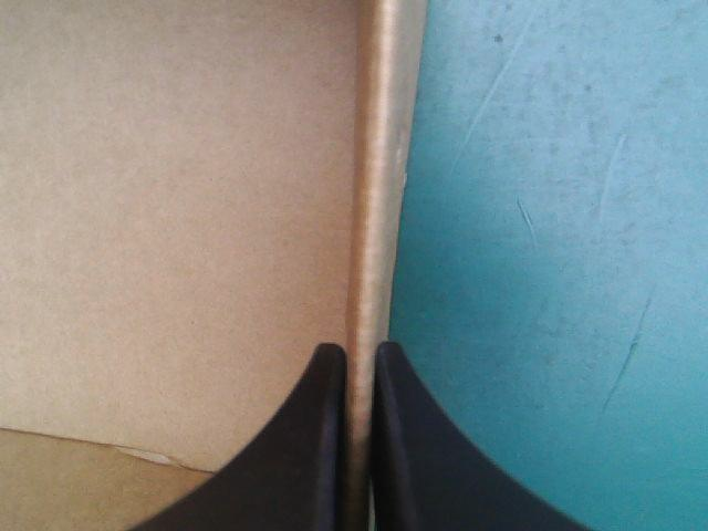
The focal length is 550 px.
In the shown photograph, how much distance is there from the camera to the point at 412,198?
186mm

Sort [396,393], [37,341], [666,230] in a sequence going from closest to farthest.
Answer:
1. [396,393]
2. [666,230]
3. [37,341]

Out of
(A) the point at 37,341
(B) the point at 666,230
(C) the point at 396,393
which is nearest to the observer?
(C) the point at 396,393

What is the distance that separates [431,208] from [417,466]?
120mm

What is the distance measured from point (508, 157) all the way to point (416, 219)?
0.036 meters

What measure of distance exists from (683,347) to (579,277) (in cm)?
4.0

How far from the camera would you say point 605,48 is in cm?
16.9

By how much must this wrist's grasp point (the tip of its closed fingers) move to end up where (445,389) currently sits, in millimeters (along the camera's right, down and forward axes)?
(32, 21, 72)

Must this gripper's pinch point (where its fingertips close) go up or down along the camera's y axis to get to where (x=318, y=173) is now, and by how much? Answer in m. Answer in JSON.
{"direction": "up", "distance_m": 0.055}

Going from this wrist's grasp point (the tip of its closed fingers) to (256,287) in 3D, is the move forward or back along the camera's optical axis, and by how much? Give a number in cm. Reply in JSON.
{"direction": "forward", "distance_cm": 7.2}

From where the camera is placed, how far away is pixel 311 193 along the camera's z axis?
186 millimetres

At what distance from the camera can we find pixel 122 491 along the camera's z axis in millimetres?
203

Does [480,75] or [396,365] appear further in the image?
[480,75]

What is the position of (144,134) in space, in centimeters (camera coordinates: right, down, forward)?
(-7.3, -3.7, 19.2)

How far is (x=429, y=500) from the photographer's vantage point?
0.065 metres

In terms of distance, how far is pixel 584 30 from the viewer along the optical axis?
0.169m

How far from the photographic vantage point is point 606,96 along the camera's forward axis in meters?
0.171

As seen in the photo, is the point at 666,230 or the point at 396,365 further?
the point at 666,230

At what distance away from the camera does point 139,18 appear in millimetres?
186

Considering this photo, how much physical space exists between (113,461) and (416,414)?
0.171 meters

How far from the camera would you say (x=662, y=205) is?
6.82 inches

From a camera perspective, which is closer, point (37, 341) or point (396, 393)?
point (396, 393)

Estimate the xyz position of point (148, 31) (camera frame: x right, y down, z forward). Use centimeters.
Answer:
(-6.9, -7.1, 18.7)

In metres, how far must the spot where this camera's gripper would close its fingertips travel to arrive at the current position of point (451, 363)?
0.079

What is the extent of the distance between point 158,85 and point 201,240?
55 millimetres

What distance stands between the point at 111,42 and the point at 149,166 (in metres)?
0.044

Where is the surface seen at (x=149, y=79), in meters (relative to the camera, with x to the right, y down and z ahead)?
(-0.069, -0.055, 0.189)
